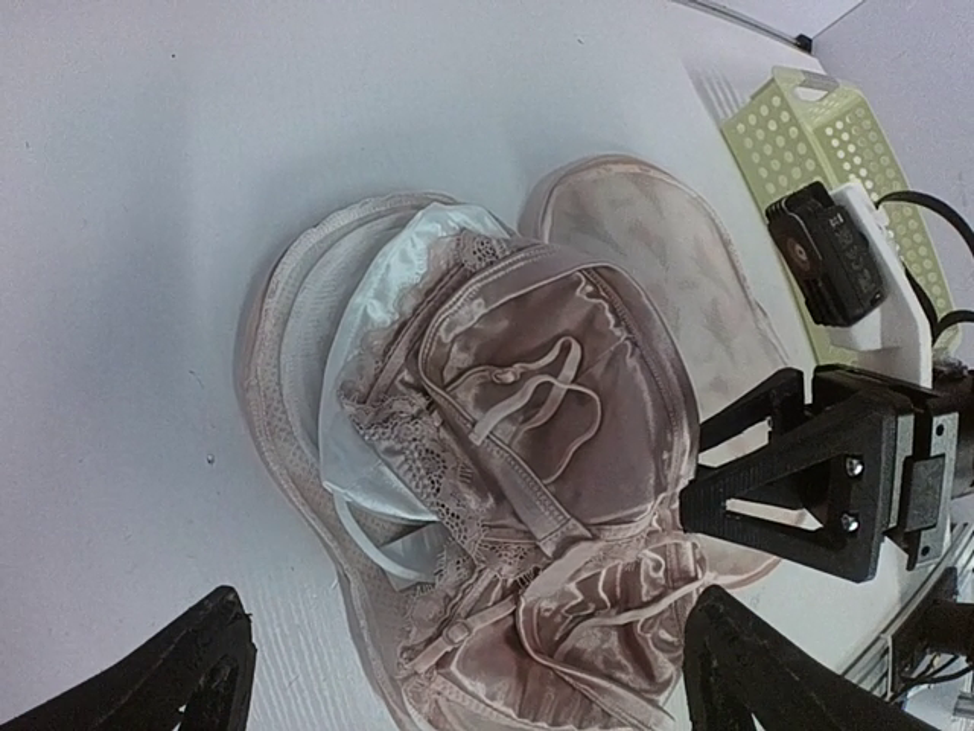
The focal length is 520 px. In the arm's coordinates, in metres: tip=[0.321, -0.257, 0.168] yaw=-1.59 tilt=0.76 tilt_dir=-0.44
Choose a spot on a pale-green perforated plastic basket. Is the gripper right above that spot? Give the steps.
Pale-green perforated plastic basket: pixel (808, 136)
Going straight down, the gripper lands at: (364, 548)
Offset right in the picture ≈ 0.313 m
Offset up in the picture ≈ 0.277 m
Picture right, in the arm's axes = (cos(yaw), sin(yaw)) = (cos(-1.59), sin(-1.59)) = (-0.019, -1.000)
Picture up, in the arm's axes = (-sin(yaw), cos(yaw)) = (1.000, -0.019)
Move = offset right * picture right + offset up * picture up = 0.313 * (-0.019, -1.000) + 0.277 * (1.000, -0.019) = (0.271, -0.318) m
New position = tip + move = (0.321, -0.257) + (0.271, -0.318) = (0.592, -0.575) m
Distance to move = sqrt(0.271^2 + (-0.318)^2) = 0.418 m
Lined up (within 0.02 m)? 0.418 >= 0.02, so no
